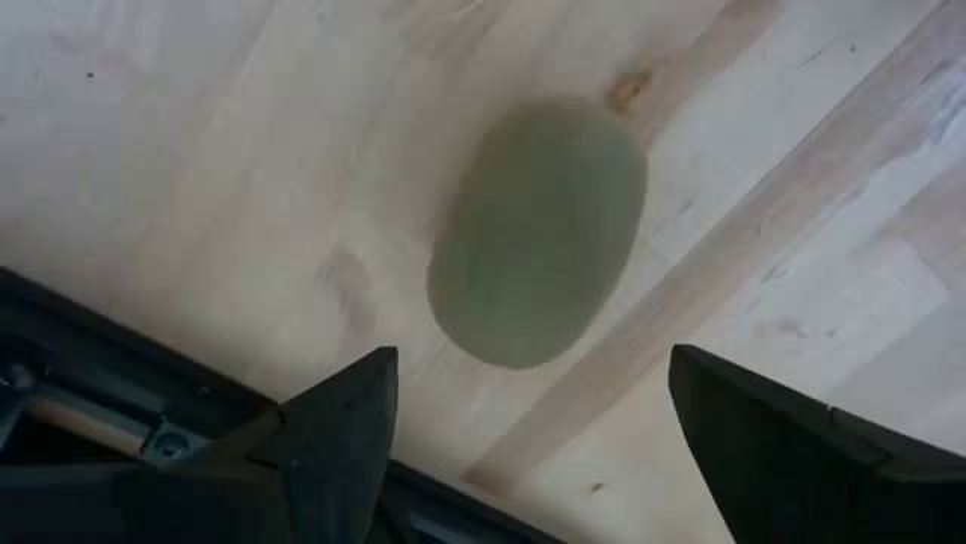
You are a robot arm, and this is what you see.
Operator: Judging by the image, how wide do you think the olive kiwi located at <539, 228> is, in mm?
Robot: I'd estimate 56mm.
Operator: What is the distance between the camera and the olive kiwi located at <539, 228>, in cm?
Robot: That's 14.3cm.
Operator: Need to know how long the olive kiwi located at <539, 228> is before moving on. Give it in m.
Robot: It comes to about 0.086m.
